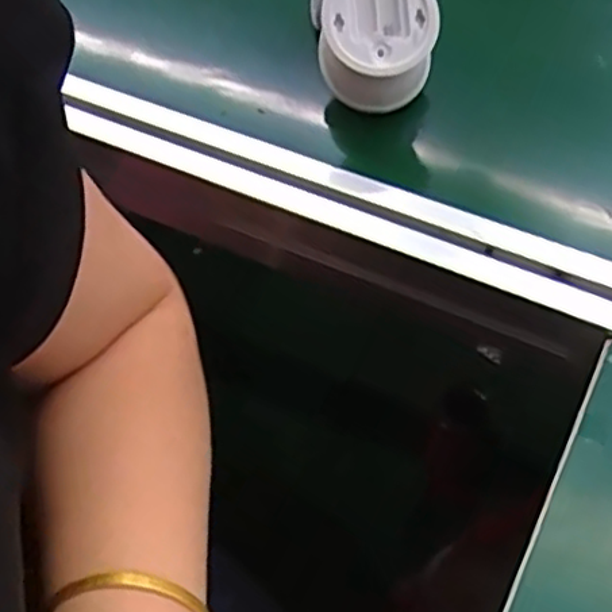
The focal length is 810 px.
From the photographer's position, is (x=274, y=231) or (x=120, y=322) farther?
(x=274, y=231)

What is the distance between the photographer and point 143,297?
0.371m

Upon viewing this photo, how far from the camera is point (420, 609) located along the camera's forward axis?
838 millimetres

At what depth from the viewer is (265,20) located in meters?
1.021

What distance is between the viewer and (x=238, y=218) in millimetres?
461

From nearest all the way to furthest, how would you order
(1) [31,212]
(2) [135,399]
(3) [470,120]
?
(1) [31,212] < (2) [135,399] < (3) [470,120]

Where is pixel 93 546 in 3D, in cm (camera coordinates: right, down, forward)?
(-7.7, 8.7, 30.5)

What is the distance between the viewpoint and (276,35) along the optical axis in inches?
39.95

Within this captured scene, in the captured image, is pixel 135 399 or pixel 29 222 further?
pixel 135 399

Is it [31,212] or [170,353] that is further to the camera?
[170,353]

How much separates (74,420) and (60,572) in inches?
2.19

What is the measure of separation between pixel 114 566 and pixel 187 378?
9.8 cm

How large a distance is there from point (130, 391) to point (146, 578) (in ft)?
0.259

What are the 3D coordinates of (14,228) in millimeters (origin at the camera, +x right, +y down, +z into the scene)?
(-95, -25, 270)

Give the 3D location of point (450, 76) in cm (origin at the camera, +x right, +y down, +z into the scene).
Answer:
(16.7, -26.5, 92.4)

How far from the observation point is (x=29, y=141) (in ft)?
0.880

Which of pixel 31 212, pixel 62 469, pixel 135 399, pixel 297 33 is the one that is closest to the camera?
pixel 31 212

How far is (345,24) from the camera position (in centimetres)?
43.6

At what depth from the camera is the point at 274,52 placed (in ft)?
3.489

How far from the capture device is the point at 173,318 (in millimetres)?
384

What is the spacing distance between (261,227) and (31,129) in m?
0.200

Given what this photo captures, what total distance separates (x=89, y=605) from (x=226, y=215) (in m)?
0.236

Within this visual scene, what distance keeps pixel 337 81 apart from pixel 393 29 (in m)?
0.048
